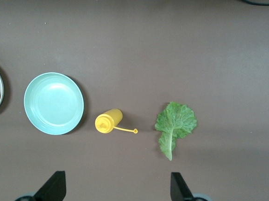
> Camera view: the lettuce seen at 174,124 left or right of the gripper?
right
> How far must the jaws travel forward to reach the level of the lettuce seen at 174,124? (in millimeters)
370 mm
